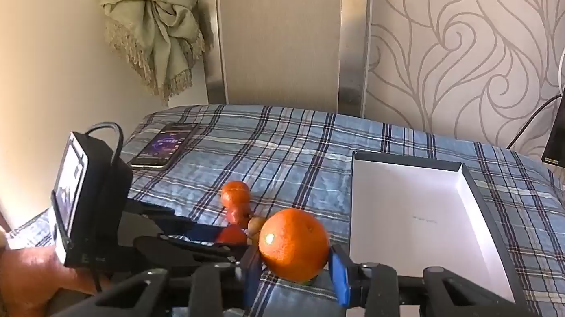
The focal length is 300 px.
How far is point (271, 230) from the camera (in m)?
0.13
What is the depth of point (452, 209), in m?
0.37
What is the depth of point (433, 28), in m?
0.53
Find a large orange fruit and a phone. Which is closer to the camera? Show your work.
Large orange fruit: pixel (293, 243), depth ≈ 12.7 cm
Phone: pixel (160, 151), depth ≈ 49.7 cm
Depths: 12.7 < 49.7
Answer: large orange fruit
